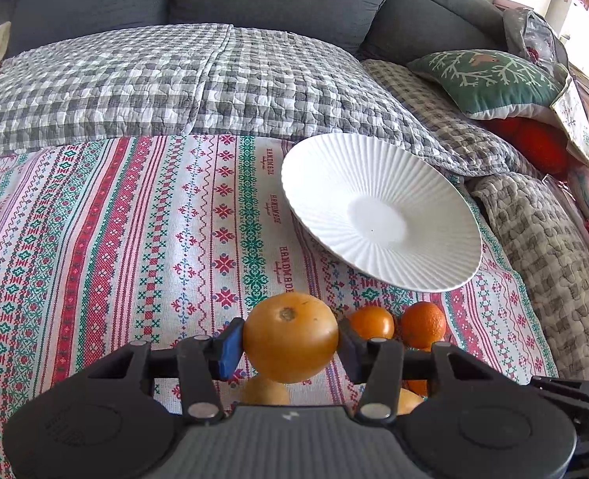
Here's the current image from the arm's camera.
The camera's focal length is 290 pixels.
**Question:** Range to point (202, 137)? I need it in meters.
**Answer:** approximately 0.318 m

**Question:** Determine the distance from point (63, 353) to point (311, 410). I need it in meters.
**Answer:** approximately 0.188 m

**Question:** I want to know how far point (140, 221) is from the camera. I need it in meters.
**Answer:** approximately 0.229 m

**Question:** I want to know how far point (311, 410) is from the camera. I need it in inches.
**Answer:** approximately 2.4 in

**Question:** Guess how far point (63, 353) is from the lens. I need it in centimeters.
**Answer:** approximately 14.4 cm

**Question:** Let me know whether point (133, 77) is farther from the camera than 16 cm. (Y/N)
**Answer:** Y

